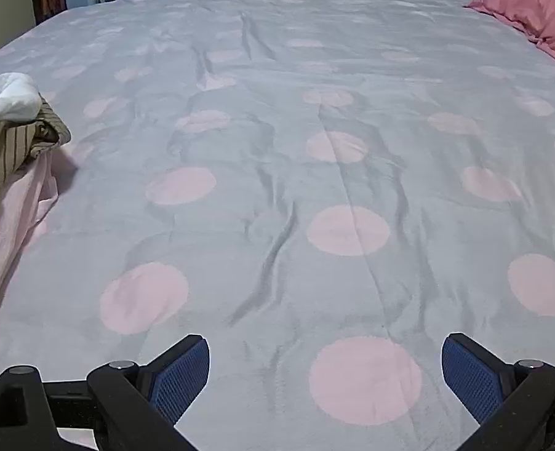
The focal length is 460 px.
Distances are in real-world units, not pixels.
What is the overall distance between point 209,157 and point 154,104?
19.7 centimetres

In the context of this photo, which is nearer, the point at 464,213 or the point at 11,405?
the point at 11,405

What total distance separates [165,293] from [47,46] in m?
0.98

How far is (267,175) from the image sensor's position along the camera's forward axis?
18.38 inches

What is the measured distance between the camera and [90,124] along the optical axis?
23.33 inches

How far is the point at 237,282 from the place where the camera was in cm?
35.1

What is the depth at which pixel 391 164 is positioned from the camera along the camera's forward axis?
0.48m

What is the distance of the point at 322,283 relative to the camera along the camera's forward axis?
348 mm

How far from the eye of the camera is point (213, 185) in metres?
0.45

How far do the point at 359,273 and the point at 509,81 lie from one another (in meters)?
0.57

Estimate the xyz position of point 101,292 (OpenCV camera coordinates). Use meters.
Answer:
(-0.141, 0.052, 0.345)

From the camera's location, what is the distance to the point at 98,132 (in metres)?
0.57

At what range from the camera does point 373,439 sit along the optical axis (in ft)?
0.81

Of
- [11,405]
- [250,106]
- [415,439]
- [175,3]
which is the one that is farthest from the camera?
[175,3]

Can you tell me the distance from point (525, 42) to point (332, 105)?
0.70 metres

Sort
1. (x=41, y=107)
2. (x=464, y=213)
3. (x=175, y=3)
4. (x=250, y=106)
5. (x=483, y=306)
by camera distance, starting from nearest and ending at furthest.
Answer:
1. (x=483, y=306)
2. (x=464, y=213)
3. (x=41, y=107)
4. (x=250, y=106)
5. (x=175, y=3)

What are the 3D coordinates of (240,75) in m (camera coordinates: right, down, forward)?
(-0.062, -0.236, 0.704)

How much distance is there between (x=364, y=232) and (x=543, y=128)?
367 mm

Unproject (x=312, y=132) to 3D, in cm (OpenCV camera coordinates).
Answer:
(4.1, -11.1, 54.3)

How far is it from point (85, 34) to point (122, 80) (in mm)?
485

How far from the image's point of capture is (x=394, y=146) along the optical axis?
0.51 m

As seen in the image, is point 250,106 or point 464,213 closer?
point 464,213
